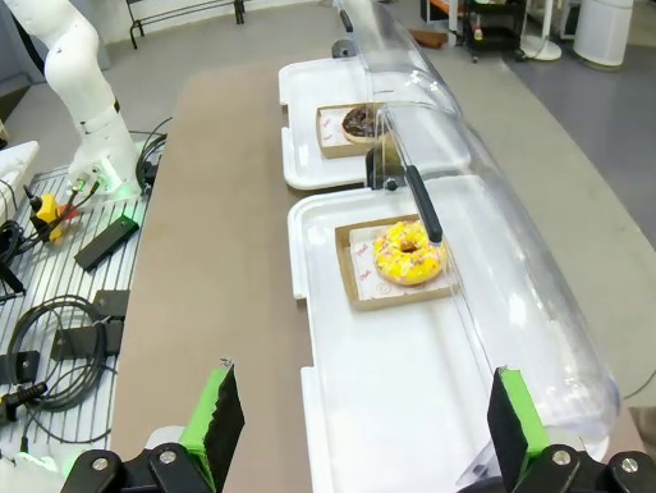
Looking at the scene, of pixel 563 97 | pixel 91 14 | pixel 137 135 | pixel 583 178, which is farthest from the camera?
pixel 91 14

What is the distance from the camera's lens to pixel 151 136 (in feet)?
3.84

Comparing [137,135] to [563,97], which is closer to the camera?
[137,135]

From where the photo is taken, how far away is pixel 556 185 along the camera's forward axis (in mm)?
1940

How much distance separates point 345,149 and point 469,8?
8.723 feet

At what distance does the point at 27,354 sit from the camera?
72.8 cm

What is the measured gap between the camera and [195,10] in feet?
12.49

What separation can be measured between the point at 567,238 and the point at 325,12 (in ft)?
9.66

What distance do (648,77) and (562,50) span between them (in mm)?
709

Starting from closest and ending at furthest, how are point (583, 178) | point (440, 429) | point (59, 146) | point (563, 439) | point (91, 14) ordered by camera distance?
point (563, 439) → point (440, 429) → point (583, 178) → point (59, 146) → point (91, 14)

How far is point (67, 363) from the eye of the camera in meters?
0.72

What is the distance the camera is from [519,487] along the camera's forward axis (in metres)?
0.08

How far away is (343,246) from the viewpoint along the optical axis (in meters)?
0.62

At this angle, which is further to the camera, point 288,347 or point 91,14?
point 91,14

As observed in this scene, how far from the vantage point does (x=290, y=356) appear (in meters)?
0.54

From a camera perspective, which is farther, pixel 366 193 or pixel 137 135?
pixel 137 135

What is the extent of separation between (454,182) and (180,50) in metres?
3.59

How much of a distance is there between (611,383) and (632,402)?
1.23 m

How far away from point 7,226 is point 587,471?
47.76 inches

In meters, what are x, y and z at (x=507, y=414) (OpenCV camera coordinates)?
(0.049, 0.046, 0.115)

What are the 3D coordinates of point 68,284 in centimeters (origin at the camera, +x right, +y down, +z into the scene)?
(-53.7, 7.7, 85.6)

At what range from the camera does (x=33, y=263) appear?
91.4 cm

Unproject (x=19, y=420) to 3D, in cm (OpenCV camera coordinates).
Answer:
(-53.5, 29.6, 63.7)
